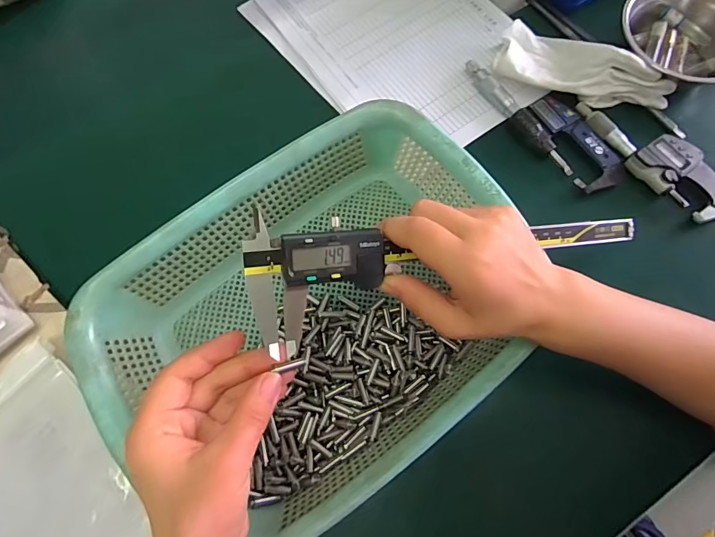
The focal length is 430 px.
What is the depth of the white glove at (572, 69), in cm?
42.1
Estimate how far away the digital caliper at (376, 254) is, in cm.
28.5
